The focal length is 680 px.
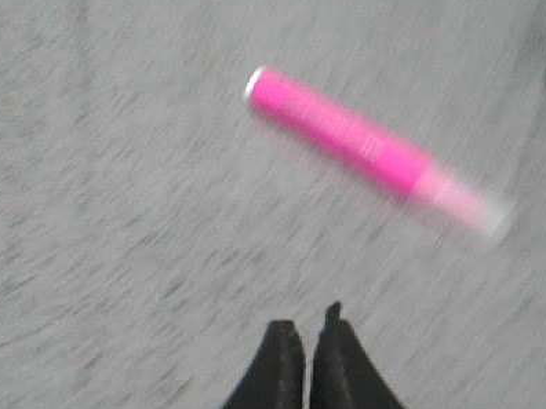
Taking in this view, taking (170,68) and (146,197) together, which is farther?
(170,68)

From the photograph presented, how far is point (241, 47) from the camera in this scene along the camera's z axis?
36.4cm

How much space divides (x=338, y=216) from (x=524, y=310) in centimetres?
7.0

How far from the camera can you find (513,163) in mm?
282

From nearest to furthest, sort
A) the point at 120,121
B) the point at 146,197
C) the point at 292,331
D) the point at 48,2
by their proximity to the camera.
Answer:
1. the point at 292,331
2. the point at 146,197
3. the point at 120,121
4. the point at 48,2

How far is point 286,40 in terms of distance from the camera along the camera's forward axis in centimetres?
37.7

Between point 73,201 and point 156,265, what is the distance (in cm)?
4.5

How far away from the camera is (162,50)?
35.3cm

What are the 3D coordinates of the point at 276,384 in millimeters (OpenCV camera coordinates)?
(1, 24, 90)

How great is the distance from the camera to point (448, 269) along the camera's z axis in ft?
0.727

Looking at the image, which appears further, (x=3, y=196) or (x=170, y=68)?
(x=170, y=68)

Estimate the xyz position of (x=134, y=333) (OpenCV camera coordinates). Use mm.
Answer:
(-38, 35, 191)

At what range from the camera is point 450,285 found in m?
0.215

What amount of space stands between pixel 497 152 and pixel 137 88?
0.540 feet

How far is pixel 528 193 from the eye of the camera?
0.264 metres

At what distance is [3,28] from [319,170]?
201mm

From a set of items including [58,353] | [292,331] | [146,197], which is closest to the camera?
[292,331]

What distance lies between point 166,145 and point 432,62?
6.53 inches

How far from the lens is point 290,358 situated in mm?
98

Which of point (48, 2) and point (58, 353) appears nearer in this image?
point (58, 353)

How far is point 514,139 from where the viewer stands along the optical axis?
29.8cm

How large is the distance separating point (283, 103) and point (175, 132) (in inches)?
1.85

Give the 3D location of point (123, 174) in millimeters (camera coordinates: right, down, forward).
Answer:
(-55, -11, 256)
